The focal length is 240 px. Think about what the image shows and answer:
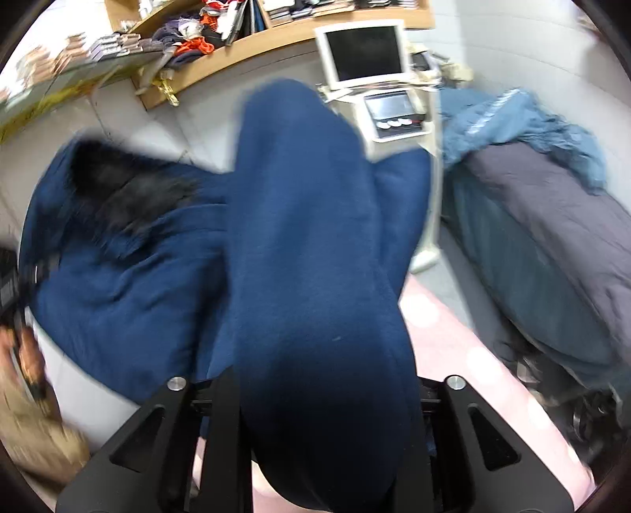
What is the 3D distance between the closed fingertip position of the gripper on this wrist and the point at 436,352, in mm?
421

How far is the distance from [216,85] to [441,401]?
1.471m

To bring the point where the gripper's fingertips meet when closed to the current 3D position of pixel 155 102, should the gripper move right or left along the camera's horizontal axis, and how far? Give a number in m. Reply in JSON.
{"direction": "left", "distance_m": 0.842}

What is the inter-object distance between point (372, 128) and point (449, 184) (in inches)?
28.09

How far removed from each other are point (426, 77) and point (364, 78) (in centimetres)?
25.6

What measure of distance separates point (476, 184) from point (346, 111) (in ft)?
2.292

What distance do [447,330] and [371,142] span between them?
64.8cm

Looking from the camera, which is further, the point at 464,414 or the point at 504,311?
the point at 504,311

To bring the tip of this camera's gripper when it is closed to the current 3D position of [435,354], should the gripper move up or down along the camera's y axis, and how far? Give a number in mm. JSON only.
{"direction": "down", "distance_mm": 163}

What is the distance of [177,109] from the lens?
1063mm

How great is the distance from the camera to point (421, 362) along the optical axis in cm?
42.1

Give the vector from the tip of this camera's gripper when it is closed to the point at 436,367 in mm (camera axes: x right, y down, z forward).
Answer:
(242, 183, 276)

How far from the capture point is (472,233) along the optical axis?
1.134 metres

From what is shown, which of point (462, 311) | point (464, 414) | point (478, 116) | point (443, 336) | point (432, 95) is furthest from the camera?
point (462, 311)

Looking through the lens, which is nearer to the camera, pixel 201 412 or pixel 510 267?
pixel 201 412

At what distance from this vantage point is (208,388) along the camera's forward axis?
0.073 meters

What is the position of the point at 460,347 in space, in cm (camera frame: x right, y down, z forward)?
(30.7, 19.0, 42.0)

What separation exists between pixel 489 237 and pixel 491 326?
1.581 ft

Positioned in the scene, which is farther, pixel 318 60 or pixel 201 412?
pixel 318 60

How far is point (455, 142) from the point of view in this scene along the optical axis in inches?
35.88

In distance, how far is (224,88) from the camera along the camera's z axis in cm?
101.3

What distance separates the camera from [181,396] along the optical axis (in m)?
0.061

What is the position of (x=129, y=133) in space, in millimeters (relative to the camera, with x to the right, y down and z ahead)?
(-894, -602, 803)

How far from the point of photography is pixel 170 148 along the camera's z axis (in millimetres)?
1130

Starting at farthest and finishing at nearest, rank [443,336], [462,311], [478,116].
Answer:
1. [462,311]
2. [478,116]
3. [443,336]

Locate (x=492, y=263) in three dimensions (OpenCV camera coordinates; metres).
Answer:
(0.885, 0.027, 0.970)

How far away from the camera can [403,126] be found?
754mm
